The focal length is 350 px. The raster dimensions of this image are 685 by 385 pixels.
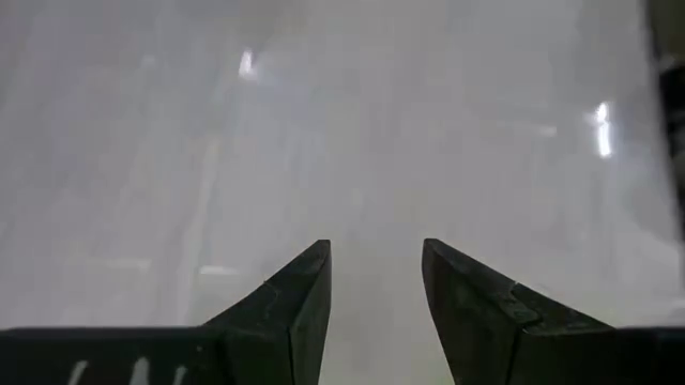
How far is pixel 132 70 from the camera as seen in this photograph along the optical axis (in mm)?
203

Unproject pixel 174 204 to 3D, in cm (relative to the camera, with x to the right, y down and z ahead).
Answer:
(-9.4, 0.5, 19.0)

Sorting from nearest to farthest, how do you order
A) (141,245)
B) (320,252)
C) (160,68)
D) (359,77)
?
(320,252)
(141,245)
(160,68)
(359,77)

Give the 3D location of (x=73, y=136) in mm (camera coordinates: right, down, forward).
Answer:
(-149, -33, 188)

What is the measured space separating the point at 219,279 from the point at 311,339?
0.413 ft

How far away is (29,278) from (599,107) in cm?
39.1

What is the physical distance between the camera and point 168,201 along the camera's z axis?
0.19 m

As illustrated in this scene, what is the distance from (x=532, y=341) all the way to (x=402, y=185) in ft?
0.57

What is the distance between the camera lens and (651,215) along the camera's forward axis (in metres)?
0.26

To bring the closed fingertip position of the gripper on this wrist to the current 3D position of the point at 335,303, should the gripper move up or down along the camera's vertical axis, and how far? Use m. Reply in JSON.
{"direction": "down", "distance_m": 0.042}

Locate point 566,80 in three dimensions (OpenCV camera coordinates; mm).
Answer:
(177, -92, 275)

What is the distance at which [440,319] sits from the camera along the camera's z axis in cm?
8.8

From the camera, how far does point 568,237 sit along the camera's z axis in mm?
240

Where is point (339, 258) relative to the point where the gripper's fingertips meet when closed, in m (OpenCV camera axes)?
(-0.013, 0.018, 0.093)

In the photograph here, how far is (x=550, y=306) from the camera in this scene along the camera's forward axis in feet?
0.20

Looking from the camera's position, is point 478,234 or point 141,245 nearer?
point 141,245

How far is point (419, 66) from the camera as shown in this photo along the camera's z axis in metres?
0.25

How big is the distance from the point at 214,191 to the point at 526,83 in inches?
9.45

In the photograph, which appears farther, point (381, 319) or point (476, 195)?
point (476, 195)

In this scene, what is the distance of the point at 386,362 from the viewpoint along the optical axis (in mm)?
194

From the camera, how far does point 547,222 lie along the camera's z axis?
9.40 inches

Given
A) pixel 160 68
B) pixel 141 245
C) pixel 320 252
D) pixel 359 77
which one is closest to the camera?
pixel 320 252

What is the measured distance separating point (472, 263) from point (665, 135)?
0.31m

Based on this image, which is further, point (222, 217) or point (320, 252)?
point (222, 217)

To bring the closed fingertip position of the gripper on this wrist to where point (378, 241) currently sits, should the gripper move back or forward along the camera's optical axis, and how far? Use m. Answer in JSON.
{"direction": "forward", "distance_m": 0.101}

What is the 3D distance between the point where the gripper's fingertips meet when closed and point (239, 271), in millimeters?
107
